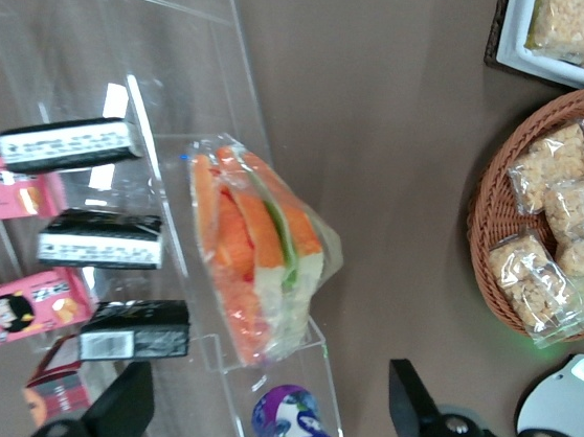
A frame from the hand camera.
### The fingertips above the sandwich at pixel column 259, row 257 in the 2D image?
No.

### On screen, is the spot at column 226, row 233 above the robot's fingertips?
Yes.

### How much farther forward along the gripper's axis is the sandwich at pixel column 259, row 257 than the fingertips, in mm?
26 millimeters.

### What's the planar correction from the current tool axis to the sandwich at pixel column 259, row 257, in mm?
Left by 8 millimeters, up by 36 millimeters.

